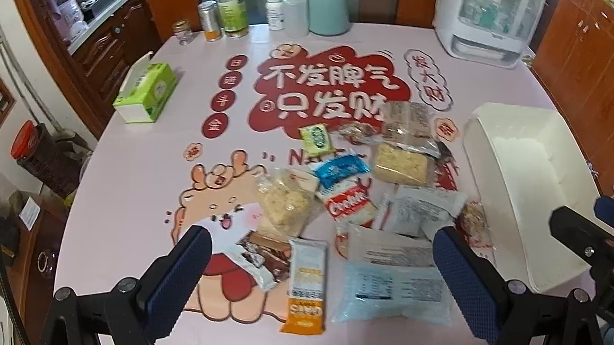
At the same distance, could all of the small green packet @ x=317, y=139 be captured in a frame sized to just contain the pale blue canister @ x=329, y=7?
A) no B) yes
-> B
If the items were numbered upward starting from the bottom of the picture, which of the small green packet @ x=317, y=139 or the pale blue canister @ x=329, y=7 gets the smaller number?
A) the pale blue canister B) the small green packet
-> B
